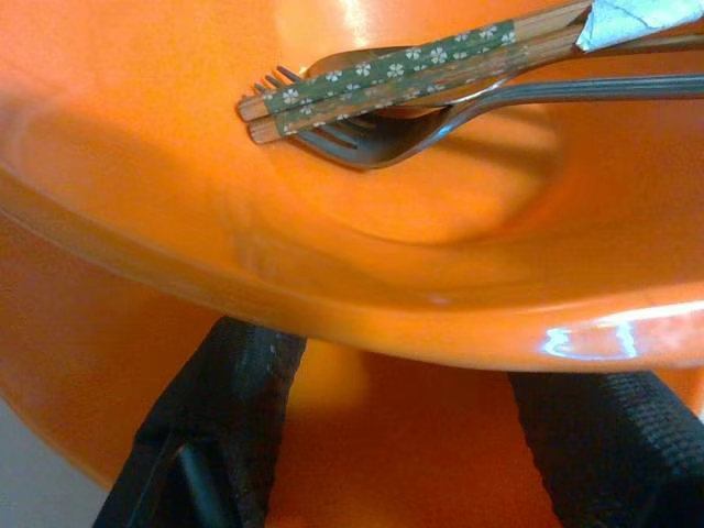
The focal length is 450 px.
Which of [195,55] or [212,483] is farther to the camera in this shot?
[195,55]

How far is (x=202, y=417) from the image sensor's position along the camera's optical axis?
0.199ft

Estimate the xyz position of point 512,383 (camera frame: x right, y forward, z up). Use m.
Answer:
(0.027, 0.078, -0.020)

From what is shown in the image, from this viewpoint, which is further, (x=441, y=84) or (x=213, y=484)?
(x=441, y=84)

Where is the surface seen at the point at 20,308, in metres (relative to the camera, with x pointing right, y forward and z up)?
(-0.070, 0.092, -0.008)

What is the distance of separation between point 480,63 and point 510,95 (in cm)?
1.2

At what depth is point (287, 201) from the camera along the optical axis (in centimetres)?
10.4

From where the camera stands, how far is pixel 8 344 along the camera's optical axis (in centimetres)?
8.9

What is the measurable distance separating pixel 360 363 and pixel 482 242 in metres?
0.04

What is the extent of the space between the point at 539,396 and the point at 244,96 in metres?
0.10

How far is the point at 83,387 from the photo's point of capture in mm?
87

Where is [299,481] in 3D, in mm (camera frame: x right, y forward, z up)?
(-10, 79, -38)

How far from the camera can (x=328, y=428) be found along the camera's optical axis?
8.5 centimetres

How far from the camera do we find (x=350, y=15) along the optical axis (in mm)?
131

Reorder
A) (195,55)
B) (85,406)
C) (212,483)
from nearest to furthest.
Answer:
(212,483) < (85,406) < (195,55)

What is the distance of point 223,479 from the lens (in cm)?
6.2

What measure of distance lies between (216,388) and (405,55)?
0.279ft

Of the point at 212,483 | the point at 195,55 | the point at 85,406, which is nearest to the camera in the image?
the point at 212,483

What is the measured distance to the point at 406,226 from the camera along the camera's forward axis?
4.34 inches

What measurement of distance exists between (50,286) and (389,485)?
0.266 feet

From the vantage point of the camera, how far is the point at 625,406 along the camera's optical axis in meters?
0.06

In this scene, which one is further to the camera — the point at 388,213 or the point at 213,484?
the point at 388,213
